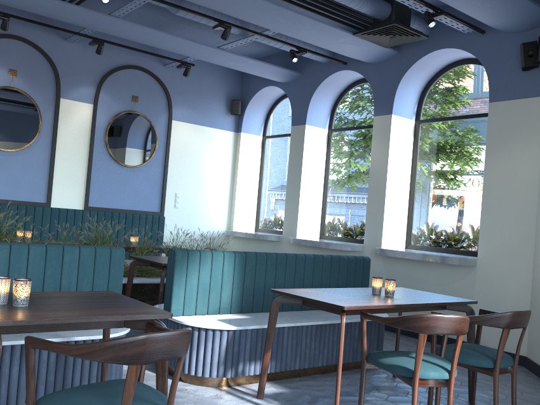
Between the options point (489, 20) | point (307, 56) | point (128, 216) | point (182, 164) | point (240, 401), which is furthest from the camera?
point (182, 164)

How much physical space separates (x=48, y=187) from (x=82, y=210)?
57 centimetres

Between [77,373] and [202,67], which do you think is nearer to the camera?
[77,373]

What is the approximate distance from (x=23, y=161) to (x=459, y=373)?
5.93 meters

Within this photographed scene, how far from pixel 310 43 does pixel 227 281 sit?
385cm

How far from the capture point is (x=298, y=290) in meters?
3.95

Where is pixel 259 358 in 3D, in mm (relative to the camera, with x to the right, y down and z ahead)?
(-78, 1153, 4167)

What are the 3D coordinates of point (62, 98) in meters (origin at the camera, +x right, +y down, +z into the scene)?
(-2.91, -1.45, 7.80)

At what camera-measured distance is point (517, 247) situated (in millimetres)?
5792

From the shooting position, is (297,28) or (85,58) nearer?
(297,28)

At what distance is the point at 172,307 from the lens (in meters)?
4.16

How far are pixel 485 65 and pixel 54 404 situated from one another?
5673mm

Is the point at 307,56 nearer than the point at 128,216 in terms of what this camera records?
Yes

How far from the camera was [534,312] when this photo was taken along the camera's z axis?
18.1 feet

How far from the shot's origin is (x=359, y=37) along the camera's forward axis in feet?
21.7

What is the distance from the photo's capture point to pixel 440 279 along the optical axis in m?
6.44

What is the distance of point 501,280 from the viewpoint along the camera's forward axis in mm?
5889

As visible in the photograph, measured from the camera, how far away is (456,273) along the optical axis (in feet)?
20.6

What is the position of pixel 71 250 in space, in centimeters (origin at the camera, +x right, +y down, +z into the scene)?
(-131, 31, 366)

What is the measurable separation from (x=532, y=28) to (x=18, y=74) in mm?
6219

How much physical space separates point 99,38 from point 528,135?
5.45 meters

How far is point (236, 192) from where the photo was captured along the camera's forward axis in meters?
9.62

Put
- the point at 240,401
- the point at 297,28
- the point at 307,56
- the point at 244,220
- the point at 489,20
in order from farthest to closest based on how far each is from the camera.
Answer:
1. the point at 244,220
2. the point at 307,56
3. the point at 297,28
4. the point at 489,20
5. the point at 240,401
